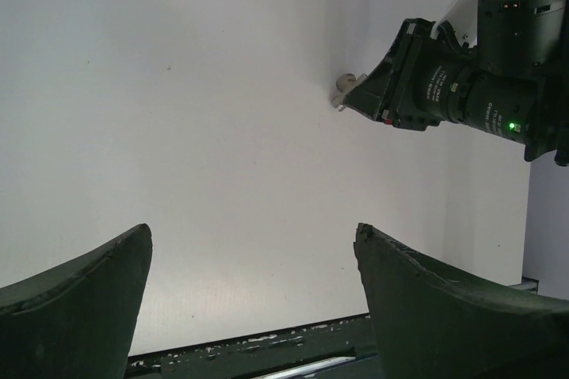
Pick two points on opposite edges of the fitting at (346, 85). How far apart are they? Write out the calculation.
Actual size ≈ 5.0 cm
Opposite edges: (332, 105), (354, 75)
Size in the image = sqrt((354 - 332)^2 + (105 - 75)^2) = 37 px
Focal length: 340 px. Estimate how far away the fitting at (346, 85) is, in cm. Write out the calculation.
Distance = focal length * actual size / size in the image = 340 * 5.0 / 37 = 45.9 cm
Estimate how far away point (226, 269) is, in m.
0.379
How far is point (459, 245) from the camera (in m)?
0.597
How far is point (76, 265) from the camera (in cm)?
9.7
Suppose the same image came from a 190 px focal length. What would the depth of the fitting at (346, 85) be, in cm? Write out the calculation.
Distance = focal length * actual size / size in the image = 190 * 5.0 / 37 = 25.7 cm
